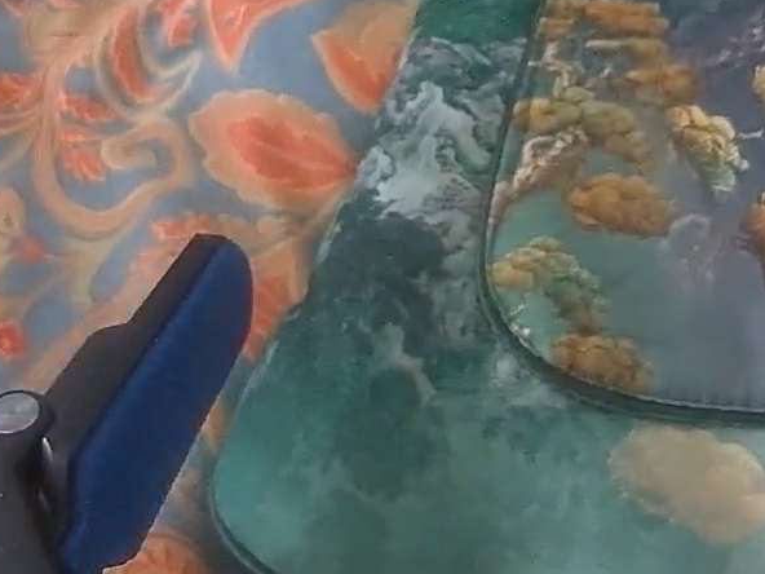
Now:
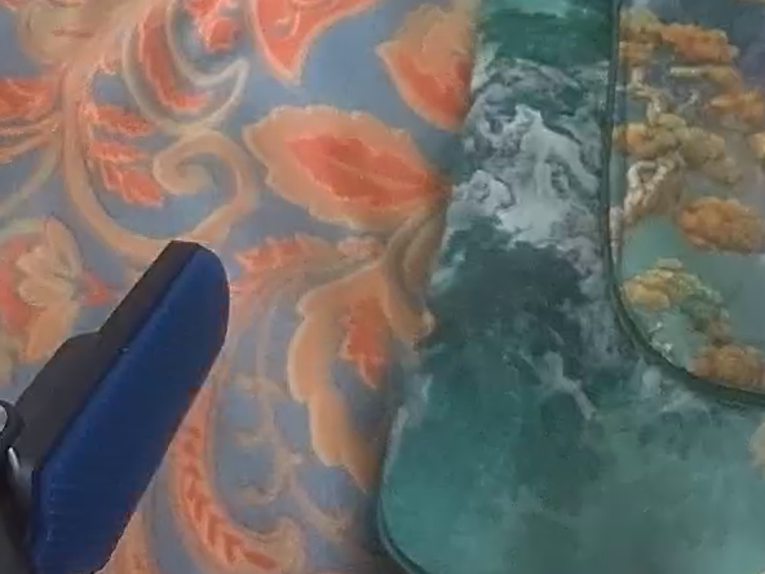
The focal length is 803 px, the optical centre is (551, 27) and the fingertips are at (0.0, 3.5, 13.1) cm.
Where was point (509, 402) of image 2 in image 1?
[340, 372]
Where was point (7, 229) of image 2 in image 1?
out of view
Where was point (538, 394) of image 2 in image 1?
[369, 367]
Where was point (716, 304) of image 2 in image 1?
[590, 289]
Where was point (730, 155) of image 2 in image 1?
[640, 130]
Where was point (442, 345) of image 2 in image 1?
[298, 313]
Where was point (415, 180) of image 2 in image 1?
[335, 163]
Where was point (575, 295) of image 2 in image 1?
[435, 269]
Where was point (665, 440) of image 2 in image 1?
[512, 436]
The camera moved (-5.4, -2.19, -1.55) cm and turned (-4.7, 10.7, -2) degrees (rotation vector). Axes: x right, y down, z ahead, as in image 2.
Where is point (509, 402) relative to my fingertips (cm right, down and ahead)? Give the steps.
Same point in image 1: (340, 372)
Lens distortion: large, but it mostly cancels out here
Corrected for the turn = (340, 372) rotated by (4.7, -10.7, 2) degrees = (168, 307)
Parallax in x = 168 − 509 = -341 px
Pixels from centre = 168 − 551 = -383 px
Depth = (focal length × move right − pixels from centre × move ahead) / parallax = (803 × (-5.4) − (-383) × (-1.55)) / (-341) = (-4336.2 − 593.65) / (-341) = -4929.85 / (-341) = 14.5 cm
Right of the camera ≈ -0.8 cm
Down from the camera ≈ 7.3 cm
Offset = (right, down, depth) − fingertips = (-0.8, 7.3, 14.5) − (0.0, 3.5, 13.1) = (-0.8, 3.8, 1.4) cm
Would closing now pinch that exact spot? no
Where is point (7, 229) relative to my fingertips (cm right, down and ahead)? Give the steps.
Same point in image 1: out of view, so can't triangulate
Estimated depth ≈ 16.0 cm
Right of the camera ≈ -13.4 cm
Down from the camera ≈ 5.0 cm
Offset = (right, down, depth) − fingertips = (-13.4, 5.0, 16.0) − (0.0, 3.5, 13.1) = (-13.4, 1.5, 2.9) cm
Would closing now pinch that exact spot? no
